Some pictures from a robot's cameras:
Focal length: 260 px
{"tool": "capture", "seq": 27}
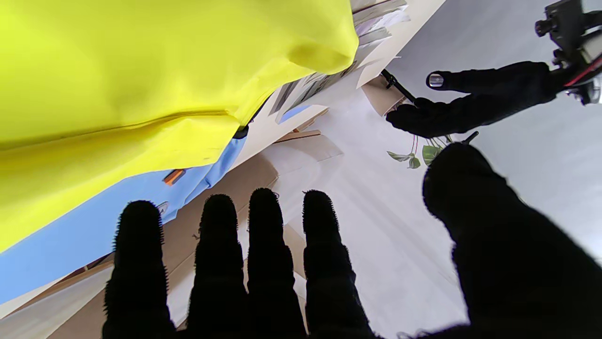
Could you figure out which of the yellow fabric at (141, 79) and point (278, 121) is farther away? point (278, 121)
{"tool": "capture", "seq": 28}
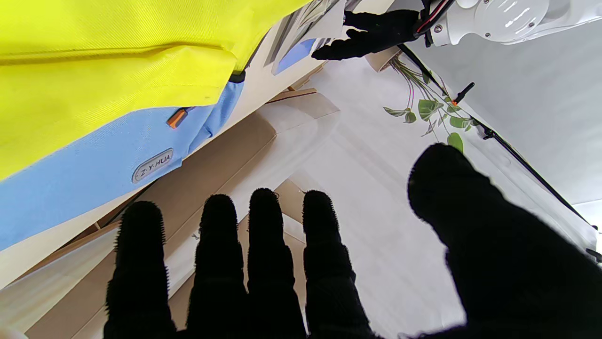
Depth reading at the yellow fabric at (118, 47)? about 15.0 cm
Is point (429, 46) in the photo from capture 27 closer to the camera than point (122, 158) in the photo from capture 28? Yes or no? no
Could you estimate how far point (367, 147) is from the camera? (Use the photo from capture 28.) about 74.7 cm
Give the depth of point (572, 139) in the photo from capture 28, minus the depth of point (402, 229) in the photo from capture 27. 12.8 cm
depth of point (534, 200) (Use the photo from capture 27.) about 90.5 cm
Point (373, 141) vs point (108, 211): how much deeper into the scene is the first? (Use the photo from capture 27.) about 67.7 cm
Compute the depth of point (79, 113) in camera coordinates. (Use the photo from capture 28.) about 15.0 cm
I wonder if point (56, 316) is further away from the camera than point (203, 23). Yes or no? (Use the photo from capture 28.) yes
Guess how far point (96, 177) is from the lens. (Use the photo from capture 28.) about 22.6 cm
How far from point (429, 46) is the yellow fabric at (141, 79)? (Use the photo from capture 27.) about 102.2 cm
